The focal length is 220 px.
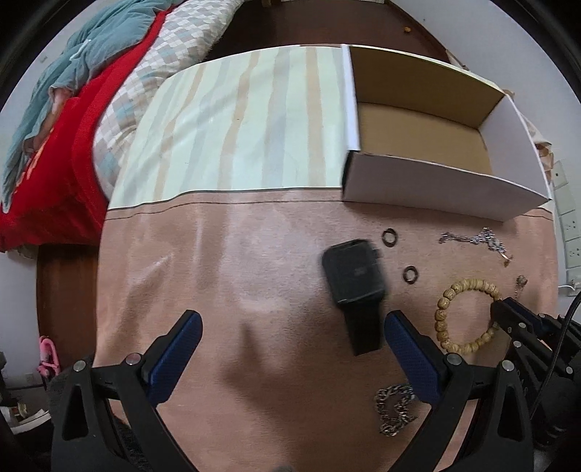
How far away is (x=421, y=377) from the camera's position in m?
0.066

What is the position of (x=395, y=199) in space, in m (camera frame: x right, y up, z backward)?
(0.077, 0.035, -0.152)

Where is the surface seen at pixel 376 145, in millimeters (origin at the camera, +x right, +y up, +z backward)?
(74, 89, -172)

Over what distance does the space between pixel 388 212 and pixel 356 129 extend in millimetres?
81

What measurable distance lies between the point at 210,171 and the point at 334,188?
11.2cm

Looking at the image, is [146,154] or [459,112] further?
[146,154]

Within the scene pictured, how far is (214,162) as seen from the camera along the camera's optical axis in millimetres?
187

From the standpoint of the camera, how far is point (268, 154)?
18.2 centimetres

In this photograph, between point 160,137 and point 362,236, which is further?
point 160,137

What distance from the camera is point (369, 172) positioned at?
0.393ft

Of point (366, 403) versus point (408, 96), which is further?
point (408, 96)

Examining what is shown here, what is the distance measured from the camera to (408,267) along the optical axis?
15.1 centimetres

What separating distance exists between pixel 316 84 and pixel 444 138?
0.146 m

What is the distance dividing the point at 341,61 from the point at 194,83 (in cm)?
19.6

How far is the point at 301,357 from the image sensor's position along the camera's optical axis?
0.491 feet

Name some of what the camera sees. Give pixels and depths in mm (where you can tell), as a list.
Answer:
- black smartwatch [354,281]: 113 mm
- chunky silver chain [394,409]

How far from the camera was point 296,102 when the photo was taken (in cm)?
19.1

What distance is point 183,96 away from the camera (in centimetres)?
21.8
